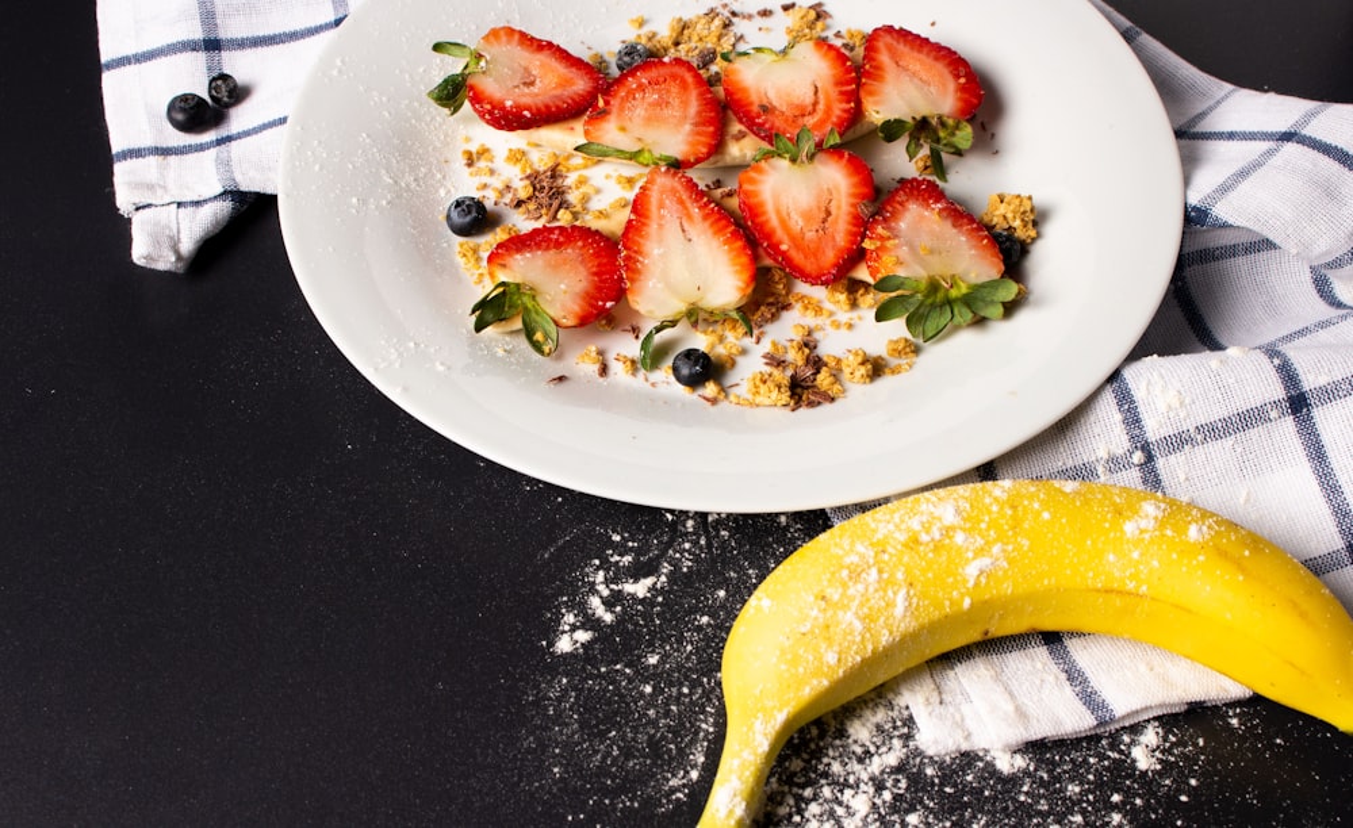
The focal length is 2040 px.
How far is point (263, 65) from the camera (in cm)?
60.0
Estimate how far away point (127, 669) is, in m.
0.49
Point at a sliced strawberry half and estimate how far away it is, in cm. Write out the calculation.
Pixel: (682, 256)
Edge pixels: (663, 167), (696, 318)
Size in the image = √((696 - 663)² + (318 - 167)²) = 155 px
True size ≈ 4.0 cm
Distance = focal length × true size / size in the image = 2040 × 4.0 / 155 = 52.6 cm
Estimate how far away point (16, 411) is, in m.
0.54
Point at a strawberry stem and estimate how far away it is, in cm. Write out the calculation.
Pixel: (942, 302)
Edge pixels: (874, 310), (1023, 294)
Size in the image = √((1023 - 874)² + (310 - 294)²) = 150 px
True size ≈ 3.8 cm
Distance = focal length × true size / size in the image = 2040 × 3.8 / 150 = 51.7 cm
